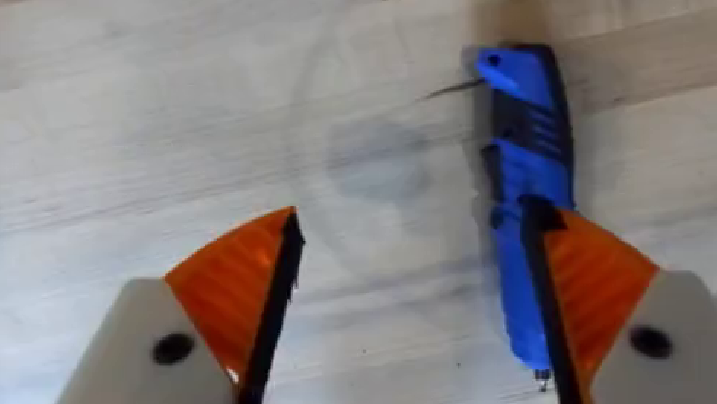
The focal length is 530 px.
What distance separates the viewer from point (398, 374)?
38.9 cm

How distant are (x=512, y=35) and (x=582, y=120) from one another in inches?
2.88

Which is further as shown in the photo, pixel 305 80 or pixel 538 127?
pixel 305 80

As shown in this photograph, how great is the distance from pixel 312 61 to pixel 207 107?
0.074m

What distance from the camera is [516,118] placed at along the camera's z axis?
31.6 cm

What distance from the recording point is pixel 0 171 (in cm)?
37.0

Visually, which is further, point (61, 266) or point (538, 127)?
point (61, 266)

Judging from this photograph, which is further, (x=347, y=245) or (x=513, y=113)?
(x=347, y=245)

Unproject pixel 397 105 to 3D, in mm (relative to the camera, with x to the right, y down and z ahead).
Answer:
(26, -63, 352)

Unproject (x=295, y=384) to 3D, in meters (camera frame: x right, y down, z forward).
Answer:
(-0.046, 0.134, 0.393)

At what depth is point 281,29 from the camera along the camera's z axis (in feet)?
1.136

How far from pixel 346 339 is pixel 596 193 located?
204mm

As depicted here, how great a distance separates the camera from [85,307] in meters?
0.385

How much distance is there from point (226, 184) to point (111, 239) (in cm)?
8.8

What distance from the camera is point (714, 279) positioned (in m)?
0.367

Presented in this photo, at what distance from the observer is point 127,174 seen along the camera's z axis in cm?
36.7

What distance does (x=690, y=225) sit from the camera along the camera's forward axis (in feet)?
1.181
